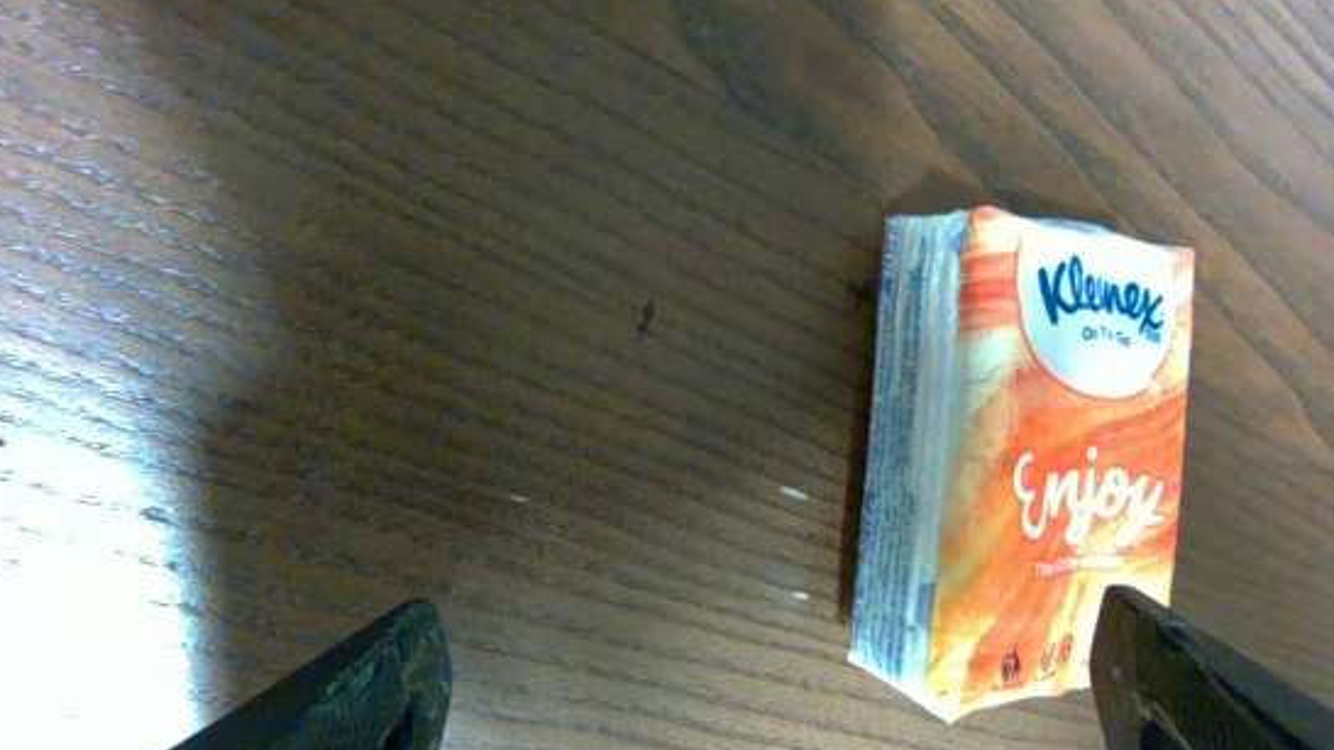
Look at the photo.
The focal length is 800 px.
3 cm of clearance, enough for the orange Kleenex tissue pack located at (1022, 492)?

no

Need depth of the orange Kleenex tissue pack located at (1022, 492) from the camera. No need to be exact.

Its depth is about 5 in.

